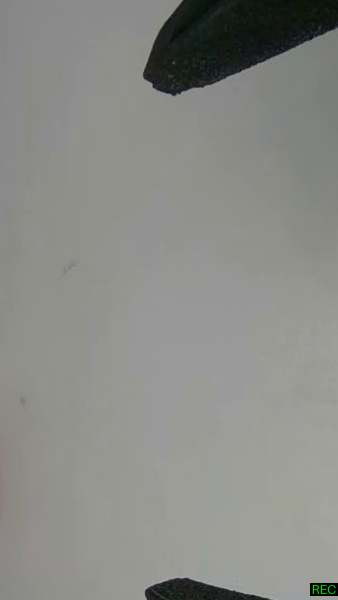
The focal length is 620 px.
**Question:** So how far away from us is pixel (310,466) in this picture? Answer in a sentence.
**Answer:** The estimated depth of pixel (310,466) from the camera is 10.3 in.

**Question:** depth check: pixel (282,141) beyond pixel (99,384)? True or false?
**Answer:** False.

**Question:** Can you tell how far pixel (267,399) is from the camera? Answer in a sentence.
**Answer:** Pixel (267,399) has a depth from the camera of 10.8 in.

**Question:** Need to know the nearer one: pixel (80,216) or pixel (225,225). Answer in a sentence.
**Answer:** Of pixel (80,216) and pixel (225,225), the camera is closer to pixel (225,225).

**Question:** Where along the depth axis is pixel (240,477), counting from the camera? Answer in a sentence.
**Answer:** Looking through the camera, pixel (240,477) is about 11.4 in away.

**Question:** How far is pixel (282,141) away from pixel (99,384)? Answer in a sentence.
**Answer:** The distance separating pixel (282,141) and pixel (99,384) is roughly 6.9 in.

